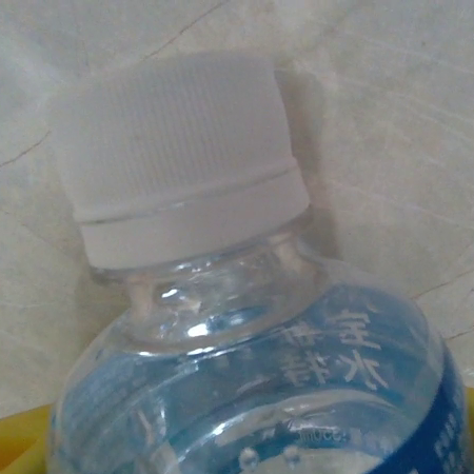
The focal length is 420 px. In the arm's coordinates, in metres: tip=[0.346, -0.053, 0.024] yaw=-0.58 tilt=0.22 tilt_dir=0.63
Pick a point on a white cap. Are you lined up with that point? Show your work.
White cap: pixel (179, 158)
Spot straight below the gripper: (276, 381)
Gap right in the image ~ -0.017 m
Gap up in the image ~ 0.056 m
Image right, in the arm's axes = (cos(yaw), sin(yaw)) = (cos(-0.58), sin(-0.58)) = (0.836, -0.548)
Image up, in the arm's axes = (-sin(yaw), cos(yaw)) = (0.548, 0.836)
Move = gap right * image right + gap up * image up = -0.017 * (0.836, -0.548) + 0.056 * (0.548, 0.836) = (0.016, 0.056) m
Target = tip + move = (0.346, -0.053) + (0.016, 0.056) = (0.362, 0.003) m
Length of the move = sqrt(0.016**2 + 0.056**2) = 0.058 m
Lined up (within 0.02 m)? 0.058 >= 0.02, so no
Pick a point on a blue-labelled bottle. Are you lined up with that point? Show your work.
Blue-labelled bottle: pixel (258, 400)
Spot straight below the gripper: (276, 381)
Gap right in the image ~ -0.005 m
Gap up in the image ~ 0.017 m, ignoring height (the point only appears below the landing spot because of the viewpoint)
Image right, in the arm's axes = (cos(yaw), sin(yaw)) = (cos(-0.58), sin(-0.58)) = (0.836, -0.548)
Image up, in the arm's axes = (-sin(yaw), cos(yaw)) = (0.548, 0.836)
Move = gap right * image right + gap up * image up = -0.005 * (0.836, -0.548) + 0.017 * (0.548, 0.836) = (0.005, 0.017) m
Target = tip + move = (0.346, -0.053) + (0.005, 0.017) = (0.351, -0.036) m
Length of the move = sqrt(0.005**2 + 0.017**2) = 0.018 m
Lined up (within 0.02 m)? 0.018 < 0.02, so yes
